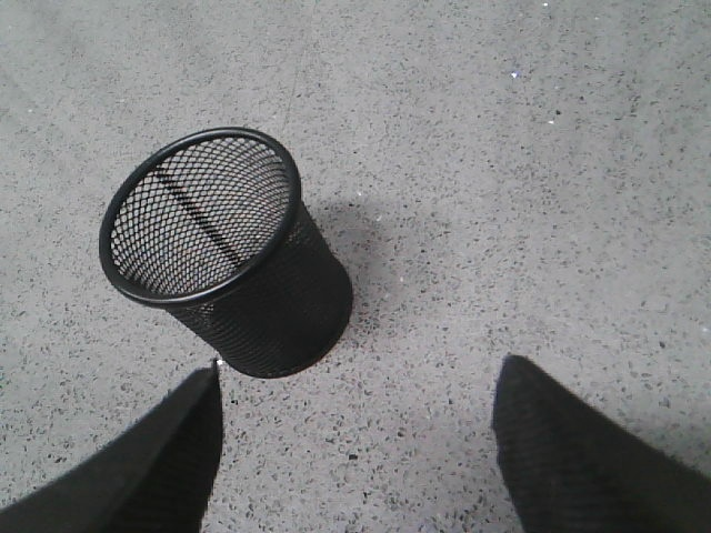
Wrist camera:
Depth check: which is nearer the camera, the spot at [148, 189] or the spot at [20, 129]?
spot at [148, 189]
Depth check: which is nearer the camera, the spot at [257, 468] or the spot at [83, 127]?
spot at [257, 468]
Depth check: which is nearer the camera, the spot at [274, 62] or the spot at [141, 192]?
spot at [141, 192]
I want to know how far the spot at [141, 192] is from the spot at [611, 329]. Answer in centimetres. Just the number.
22.4
Is the spot at [611, 329] in excess of 18 cm from the lens?
yes
how far is the spot at [83, 127] from the spot at [148, 189] in real life
Answer in centimetres. Just the number.
24.0
